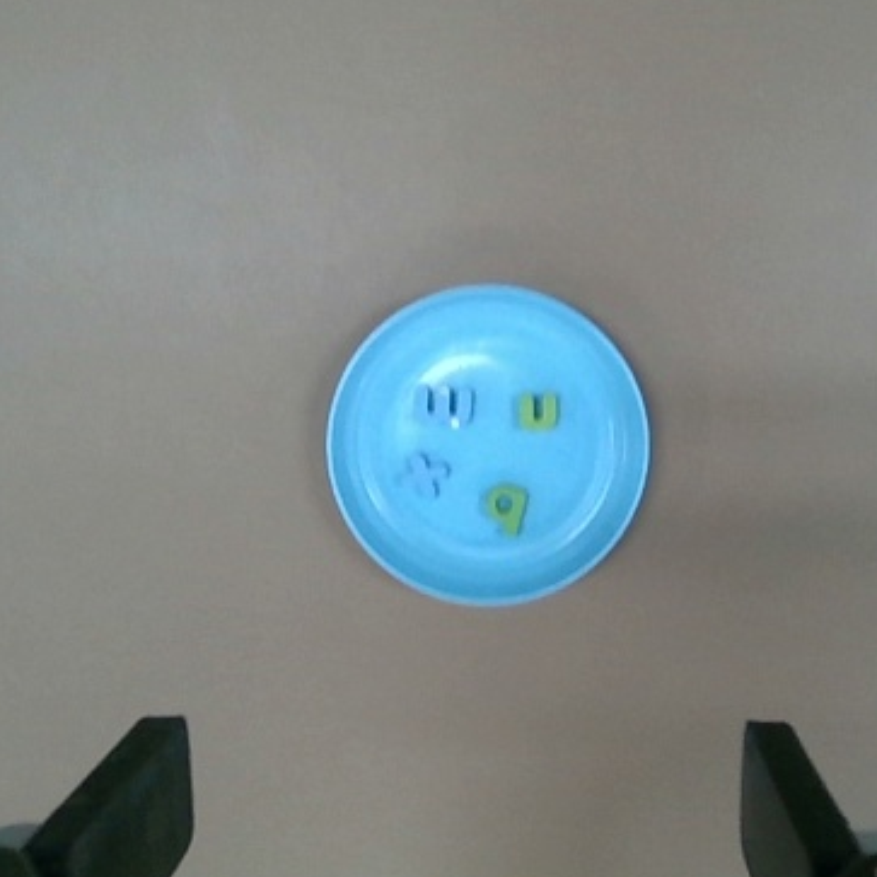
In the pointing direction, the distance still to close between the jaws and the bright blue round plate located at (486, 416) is 43.9cm.
